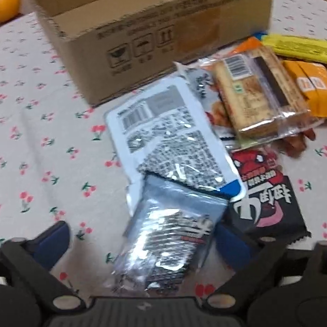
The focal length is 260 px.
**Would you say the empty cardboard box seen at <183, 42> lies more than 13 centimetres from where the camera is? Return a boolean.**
True

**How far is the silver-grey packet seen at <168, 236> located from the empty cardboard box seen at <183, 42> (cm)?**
18.2 centimetres

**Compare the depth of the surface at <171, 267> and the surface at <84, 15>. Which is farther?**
The surface at <84, 15>

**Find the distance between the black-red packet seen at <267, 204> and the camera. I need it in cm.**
15.5 centimetres

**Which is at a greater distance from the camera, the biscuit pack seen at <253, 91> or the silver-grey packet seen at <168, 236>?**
The biscuit pack

